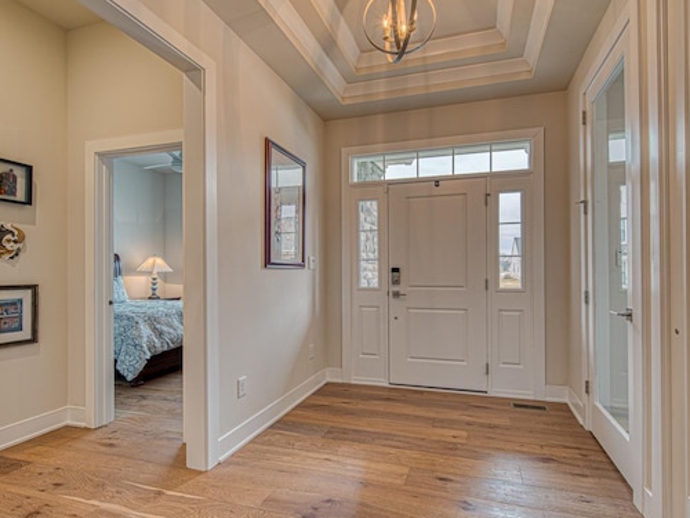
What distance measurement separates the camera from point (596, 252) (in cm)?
223

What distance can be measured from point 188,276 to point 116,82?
173cm

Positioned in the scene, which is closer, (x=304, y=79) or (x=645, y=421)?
(x=645, y=421)

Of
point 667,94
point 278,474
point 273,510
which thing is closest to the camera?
point 667,94

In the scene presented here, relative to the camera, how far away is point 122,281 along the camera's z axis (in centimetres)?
581

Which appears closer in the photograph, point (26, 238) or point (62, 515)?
point (62, 515)

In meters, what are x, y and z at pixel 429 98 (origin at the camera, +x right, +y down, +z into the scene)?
(0.76, -1.41, 3.14)

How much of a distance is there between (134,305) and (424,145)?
381cm

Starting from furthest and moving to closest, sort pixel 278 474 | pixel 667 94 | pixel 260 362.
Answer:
1. pixel 260 362
2. pixel 278 474
3. pixel 667 94

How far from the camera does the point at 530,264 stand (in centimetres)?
296

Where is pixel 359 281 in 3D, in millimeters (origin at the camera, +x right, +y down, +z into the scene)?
(160, 224, 3577)

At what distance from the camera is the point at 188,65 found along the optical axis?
82.2 inches

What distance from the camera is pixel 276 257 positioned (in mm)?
2792

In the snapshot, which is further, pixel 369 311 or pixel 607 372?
pixel 369 311

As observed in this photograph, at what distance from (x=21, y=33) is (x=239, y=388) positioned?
2826 mm

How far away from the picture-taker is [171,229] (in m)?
6.88

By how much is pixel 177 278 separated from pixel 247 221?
15.8 ft

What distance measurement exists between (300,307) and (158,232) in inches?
186

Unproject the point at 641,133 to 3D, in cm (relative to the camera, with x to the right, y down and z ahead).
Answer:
(138, -58, 157)

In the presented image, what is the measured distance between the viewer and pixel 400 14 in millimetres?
1849

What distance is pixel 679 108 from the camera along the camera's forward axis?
4.28 ft

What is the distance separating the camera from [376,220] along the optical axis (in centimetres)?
353

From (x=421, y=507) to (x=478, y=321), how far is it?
184 cm
